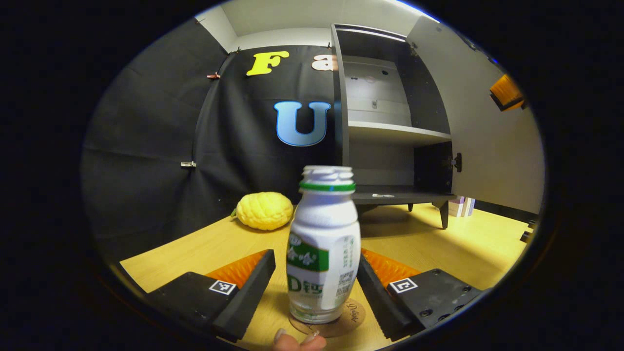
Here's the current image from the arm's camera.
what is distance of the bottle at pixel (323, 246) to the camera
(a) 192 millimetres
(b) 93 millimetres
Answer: (b)
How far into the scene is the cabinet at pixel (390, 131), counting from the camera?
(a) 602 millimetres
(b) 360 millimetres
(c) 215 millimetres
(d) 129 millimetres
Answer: (b)
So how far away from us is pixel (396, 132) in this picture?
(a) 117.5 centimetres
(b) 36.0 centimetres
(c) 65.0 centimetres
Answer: (b)
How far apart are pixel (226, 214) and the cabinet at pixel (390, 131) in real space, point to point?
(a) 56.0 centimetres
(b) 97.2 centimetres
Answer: (b)
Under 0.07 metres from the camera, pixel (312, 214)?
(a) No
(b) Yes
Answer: (a)
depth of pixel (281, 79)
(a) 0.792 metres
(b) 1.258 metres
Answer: (a)
